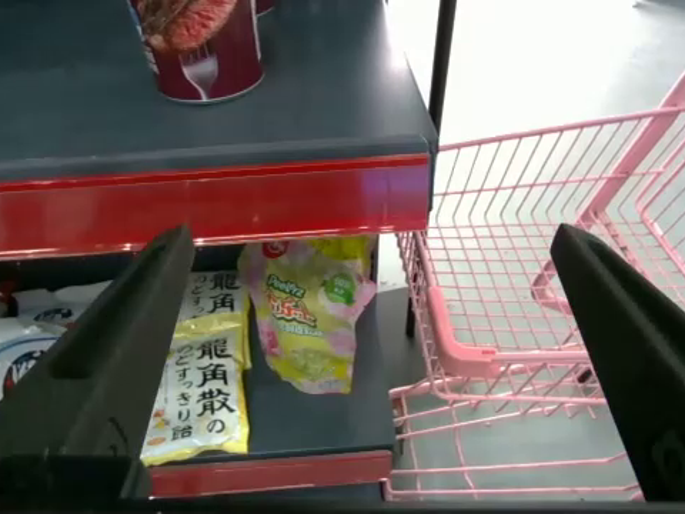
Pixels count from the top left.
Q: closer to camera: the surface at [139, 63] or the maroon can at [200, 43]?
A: The maroon can at [200, 43]
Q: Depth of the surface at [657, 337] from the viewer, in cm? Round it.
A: Roughly 9 cm
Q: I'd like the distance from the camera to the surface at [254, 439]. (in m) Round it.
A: Roughly 0.50 m
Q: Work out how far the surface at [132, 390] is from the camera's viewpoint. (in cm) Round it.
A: Roughly 9 cm
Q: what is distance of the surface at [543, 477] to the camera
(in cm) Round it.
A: Roughly 100 cm
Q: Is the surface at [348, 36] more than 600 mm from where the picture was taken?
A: No
